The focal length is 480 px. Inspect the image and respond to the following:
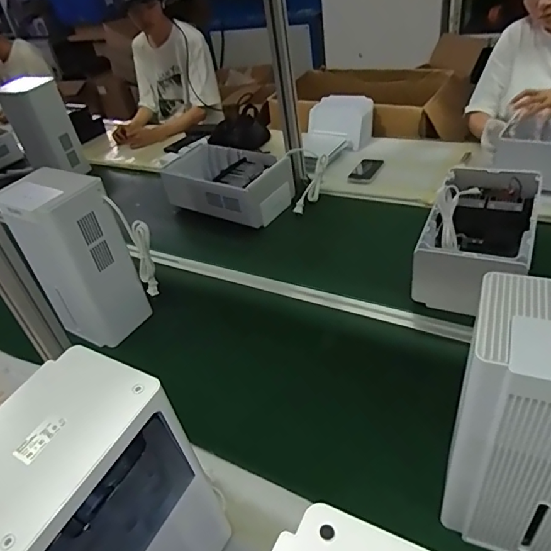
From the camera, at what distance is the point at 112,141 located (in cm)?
206.3

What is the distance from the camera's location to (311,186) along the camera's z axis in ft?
4.527

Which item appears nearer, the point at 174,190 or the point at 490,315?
the point at 490,315

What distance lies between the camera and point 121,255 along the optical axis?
988 mm

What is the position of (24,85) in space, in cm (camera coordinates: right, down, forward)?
(-87.9, -66.1, 162.8)

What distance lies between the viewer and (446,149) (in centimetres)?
146.3

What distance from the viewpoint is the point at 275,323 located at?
98.6 centimetres

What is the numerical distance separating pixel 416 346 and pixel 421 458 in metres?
0.214

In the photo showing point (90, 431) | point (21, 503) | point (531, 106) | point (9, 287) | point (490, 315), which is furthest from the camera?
point (531, 106)

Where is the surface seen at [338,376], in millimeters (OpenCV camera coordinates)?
(125, 204, 970)

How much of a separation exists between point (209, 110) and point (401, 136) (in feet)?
2.780

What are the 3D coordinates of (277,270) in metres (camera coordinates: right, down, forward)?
(0.003, -0.013, 1.328)

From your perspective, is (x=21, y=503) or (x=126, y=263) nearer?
(x=21, y=503)

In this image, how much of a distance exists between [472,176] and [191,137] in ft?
3.838

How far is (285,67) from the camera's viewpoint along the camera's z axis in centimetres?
125.0

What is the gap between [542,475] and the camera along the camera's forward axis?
50.7 centimetres

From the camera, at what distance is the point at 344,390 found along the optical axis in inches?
37.94

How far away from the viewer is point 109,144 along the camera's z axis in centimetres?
204.1

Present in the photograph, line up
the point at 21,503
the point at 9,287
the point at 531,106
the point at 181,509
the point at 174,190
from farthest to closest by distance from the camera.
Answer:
the point at 174,190 → the point at 531,106 → the point at 9,287 → the point at 181,509 → the point at 21,503

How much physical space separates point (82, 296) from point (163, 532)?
1.960ft

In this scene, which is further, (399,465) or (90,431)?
(399,465)

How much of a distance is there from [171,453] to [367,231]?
3.020 ft

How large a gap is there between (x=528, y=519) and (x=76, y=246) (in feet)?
2.763
